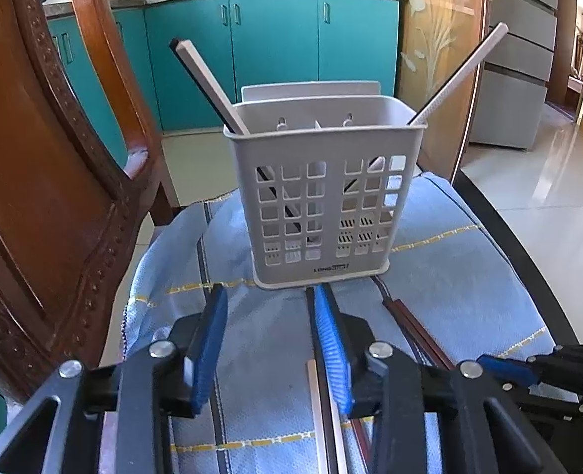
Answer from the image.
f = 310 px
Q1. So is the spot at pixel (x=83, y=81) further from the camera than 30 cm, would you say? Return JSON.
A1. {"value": true}

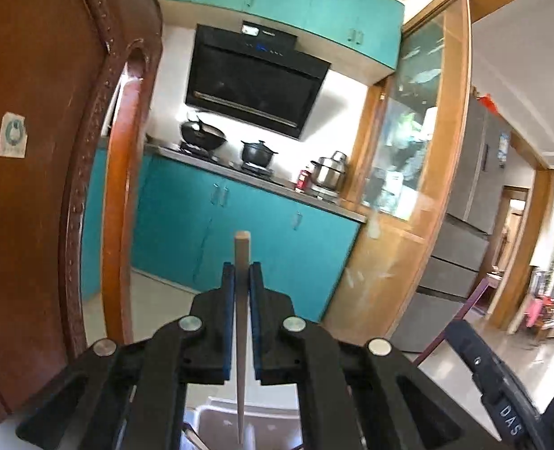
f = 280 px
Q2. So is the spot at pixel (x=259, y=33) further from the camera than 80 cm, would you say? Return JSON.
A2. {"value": true}

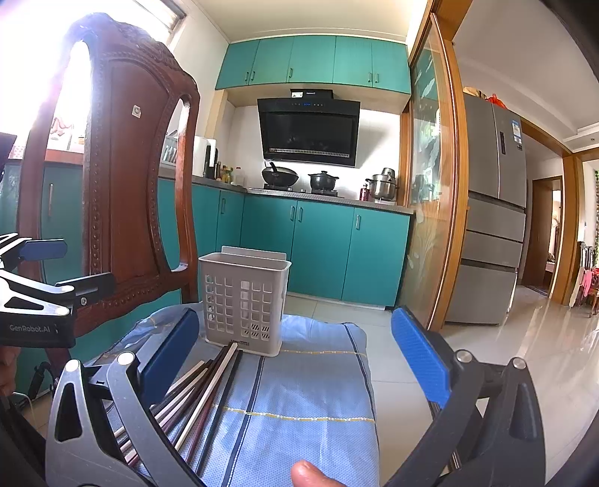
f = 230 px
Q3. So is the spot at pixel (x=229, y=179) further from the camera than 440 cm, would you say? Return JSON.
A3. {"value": false}

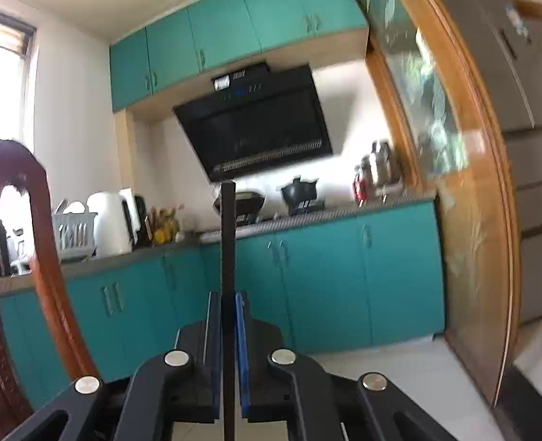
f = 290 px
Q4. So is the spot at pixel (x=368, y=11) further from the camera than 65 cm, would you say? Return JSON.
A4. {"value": true}

